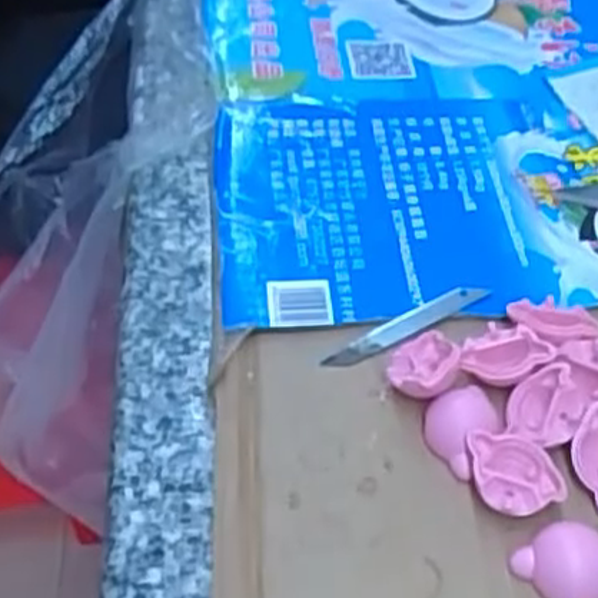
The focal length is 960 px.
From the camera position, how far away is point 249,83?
486mm

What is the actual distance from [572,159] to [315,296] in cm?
15.7

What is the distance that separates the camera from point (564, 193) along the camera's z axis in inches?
17.61

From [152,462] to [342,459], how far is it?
0.229 ft

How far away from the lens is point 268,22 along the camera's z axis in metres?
0.532

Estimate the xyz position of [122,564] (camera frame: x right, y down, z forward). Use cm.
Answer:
(-5.9, 8.9, 34.3)

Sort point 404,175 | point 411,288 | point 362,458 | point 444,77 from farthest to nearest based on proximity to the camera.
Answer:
point 444,77, point 404,175, point 411,288, point 362,458

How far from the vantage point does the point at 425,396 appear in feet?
1.206

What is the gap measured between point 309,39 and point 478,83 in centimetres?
9.7

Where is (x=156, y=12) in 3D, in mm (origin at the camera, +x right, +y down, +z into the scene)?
(-82, -165, 545)

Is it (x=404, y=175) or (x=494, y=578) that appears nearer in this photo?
(x=494, y=578)

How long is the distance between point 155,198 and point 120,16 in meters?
0.169

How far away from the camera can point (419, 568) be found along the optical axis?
33.5 centimetres

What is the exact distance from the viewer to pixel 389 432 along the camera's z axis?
369 mm

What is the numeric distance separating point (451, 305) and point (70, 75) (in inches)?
11.36

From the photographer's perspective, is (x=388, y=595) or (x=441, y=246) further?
(x=441, y=246)

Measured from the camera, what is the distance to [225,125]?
472 mm

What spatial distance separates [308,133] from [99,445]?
25.8cm

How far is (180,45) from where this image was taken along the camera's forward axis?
514 mm

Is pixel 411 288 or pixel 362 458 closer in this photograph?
pixel 362 458

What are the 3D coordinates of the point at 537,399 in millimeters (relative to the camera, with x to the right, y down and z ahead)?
(92, 39, 368)

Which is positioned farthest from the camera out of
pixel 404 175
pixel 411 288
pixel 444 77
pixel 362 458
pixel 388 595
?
pixel 444 77

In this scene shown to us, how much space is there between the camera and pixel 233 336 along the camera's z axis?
0.392m
